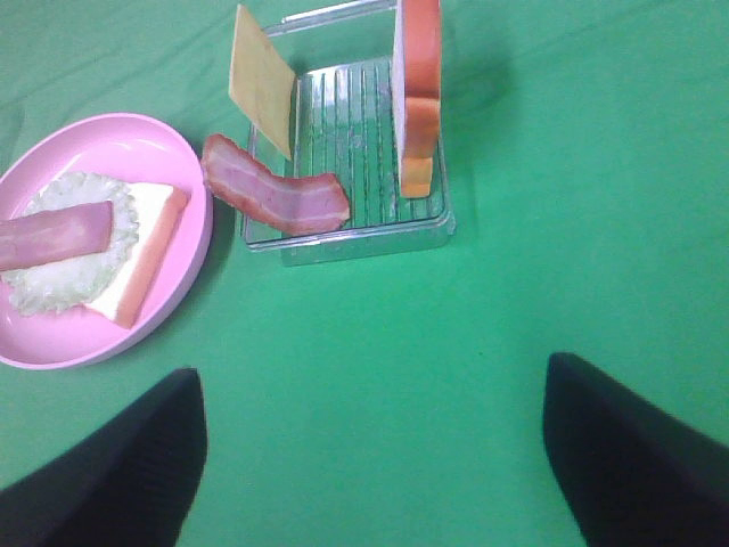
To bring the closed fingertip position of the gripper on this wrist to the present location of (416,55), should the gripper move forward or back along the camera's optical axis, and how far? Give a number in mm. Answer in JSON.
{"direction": "forward", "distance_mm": 170}

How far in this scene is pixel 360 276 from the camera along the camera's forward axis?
380 millimetres

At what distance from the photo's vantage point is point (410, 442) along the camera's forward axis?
32.9 cm

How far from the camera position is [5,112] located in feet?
1.790

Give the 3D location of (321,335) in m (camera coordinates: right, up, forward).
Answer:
(-0.028, -0.053, 0.370)

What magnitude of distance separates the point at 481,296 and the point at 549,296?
40mm

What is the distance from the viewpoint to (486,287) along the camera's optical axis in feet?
1.160

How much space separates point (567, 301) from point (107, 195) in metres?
0.335

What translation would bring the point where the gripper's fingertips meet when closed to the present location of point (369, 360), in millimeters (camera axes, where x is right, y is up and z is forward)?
(3, -35, 235)

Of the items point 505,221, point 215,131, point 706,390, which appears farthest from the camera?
point 215,131

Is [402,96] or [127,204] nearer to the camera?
[402,96]

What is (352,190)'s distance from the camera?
1.333 feet

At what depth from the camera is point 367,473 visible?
329 millimetres

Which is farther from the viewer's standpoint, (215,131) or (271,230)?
(215,131)

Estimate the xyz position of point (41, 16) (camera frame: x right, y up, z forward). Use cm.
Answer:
(-33.3, 24.4, 59.3)

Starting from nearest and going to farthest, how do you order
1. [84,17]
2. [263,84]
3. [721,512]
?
1. [721,512]
2. [263,84]
3. [84,17]

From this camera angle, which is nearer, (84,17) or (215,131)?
(215,131)

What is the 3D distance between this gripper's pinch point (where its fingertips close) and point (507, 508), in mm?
223

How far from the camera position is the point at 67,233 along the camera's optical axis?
0.420 meters

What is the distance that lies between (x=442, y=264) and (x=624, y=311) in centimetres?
10.9

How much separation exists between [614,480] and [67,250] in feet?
1.359

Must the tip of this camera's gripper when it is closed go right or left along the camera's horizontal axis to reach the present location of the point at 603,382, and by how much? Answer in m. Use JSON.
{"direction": "right", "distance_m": 0.042}

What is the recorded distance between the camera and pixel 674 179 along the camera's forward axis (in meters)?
0.350

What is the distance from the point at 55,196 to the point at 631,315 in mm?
415

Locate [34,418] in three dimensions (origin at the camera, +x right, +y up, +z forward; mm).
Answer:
(-232, -116, 404)

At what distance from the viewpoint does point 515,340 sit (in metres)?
0.336
